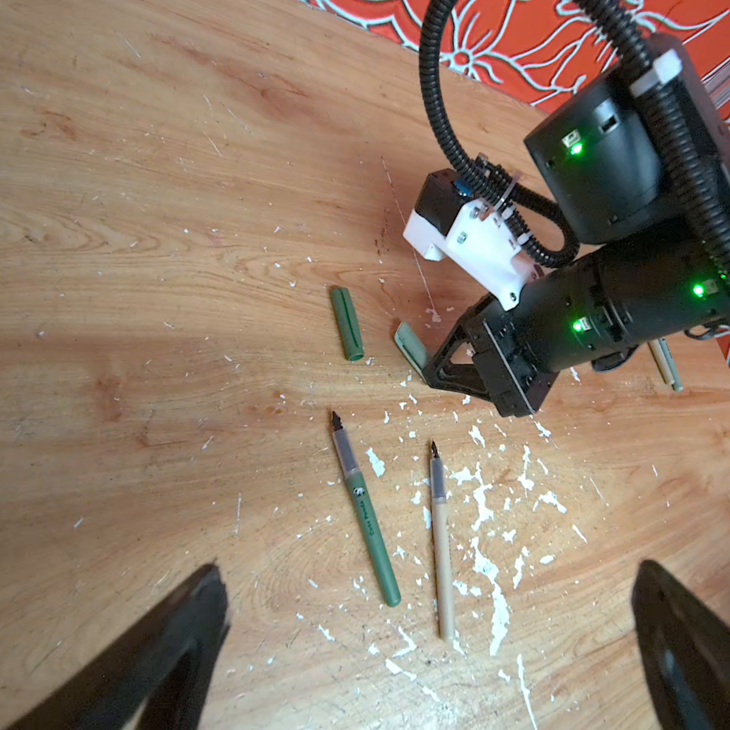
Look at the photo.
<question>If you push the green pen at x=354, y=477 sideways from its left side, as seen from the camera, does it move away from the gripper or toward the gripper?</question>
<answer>toward the gripper</answer>
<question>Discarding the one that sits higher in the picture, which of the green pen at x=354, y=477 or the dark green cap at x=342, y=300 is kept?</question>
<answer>the green pen</answer>
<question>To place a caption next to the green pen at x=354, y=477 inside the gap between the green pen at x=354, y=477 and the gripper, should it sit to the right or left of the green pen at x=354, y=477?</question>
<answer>right</answer>
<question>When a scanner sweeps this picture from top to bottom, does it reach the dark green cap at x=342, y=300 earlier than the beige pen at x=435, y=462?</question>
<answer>yes</answer>
